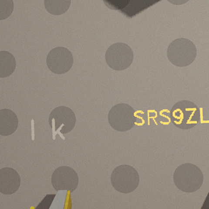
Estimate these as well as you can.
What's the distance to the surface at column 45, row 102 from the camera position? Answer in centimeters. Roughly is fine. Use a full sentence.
The surface at column 45, row 102 sits 12 centimeters from the camera.

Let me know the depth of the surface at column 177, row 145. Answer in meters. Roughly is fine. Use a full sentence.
The surface at column 177, row 145 lies at roughly 0.12 meters from the camera.

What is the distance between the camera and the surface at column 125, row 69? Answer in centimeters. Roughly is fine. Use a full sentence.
The camera sees the surface at column 125, row 69 at a depth of 12 centimeters.

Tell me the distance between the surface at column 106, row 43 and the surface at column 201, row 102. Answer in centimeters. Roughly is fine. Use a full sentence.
From the surface at column 106, row 43 to the surface at column 201, row 102 it is 6 centimeters.

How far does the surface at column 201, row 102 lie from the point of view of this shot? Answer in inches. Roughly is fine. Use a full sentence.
The camera sees the surface at column 201, row 102 at a depth of 5 inches.

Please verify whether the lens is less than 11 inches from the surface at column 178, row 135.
yes

